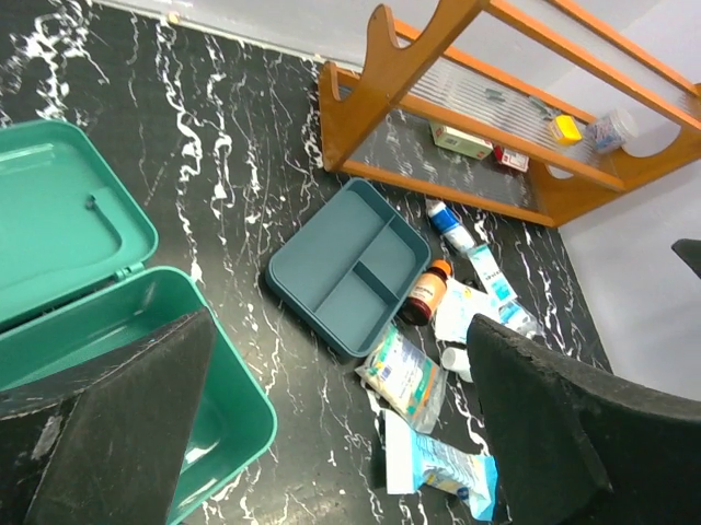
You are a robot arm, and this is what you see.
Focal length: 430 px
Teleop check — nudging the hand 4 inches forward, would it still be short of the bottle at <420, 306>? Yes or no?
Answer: yes
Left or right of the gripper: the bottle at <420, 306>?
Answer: right
